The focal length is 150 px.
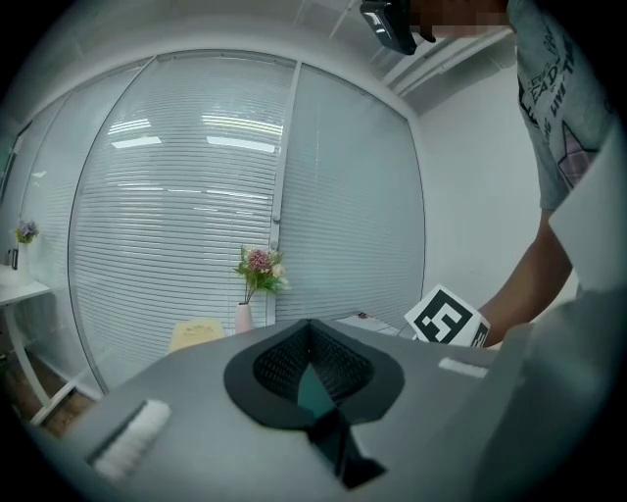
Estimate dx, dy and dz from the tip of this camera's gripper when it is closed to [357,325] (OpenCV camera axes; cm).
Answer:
(18.7, 28.2, 48.9)

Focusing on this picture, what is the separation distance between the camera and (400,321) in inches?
34.55

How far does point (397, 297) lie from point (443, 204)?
915mm

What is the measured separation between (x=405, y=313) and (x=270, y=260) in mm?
991

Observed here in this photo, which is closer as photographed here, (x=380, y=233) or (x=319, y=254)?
(x=319, y=254)

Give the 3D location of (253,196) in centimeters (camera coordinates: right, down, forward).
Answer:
(-23.9, -21.2, 54.9)

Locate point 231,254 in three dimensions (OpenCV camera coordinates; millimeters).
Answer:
(-308, 19, 519)

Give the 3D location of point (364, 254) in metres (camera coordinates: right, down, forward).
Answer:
(0.272, 0.026, 0.752)

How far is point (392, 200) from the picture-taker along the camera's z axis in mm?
851

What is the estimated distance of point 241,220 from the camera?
53.4 centimetres

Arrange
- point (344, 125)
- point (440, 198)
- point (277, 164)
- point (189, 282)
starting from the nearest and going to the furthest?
point (189, 282) < point (277, 164) < point (344, 125) < point (440, 198)

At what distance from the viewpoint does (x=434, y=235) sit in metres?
0.97

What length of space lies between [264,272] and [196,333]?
28.9cm

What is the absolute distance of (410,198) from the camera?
0.94 m

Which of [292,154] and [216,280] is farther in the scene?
[292,154]

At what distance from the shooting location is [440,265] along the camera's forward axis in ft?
3.04

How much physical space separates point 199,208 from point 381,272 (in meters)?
0.93

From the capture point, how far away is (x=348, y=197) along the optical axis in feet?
2.36

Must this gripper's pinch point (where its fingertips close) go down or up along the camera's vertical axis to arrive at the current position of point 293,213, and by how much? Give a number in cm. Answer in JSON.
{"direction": "up", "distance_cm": 20.7}

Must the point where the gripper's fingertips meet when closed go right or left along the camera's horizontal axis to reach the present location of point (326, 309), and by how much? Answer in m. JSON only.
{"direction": "right", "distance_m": 0.056}

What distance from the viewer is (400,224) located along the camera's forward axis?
873mm

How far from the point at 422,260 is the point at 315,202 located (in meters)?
0.94

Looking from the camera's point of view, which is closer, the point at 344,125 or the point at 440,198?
the point at 344,125

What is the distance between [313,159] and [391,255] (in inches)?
27.28

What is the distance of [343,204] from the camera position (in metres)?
0.71

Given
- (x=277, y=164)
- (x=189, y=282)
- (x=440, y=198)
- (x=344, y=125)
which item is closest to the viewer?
(x=189, y=282)

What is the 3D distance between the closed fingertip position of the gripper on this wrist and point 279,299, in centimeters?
52.1
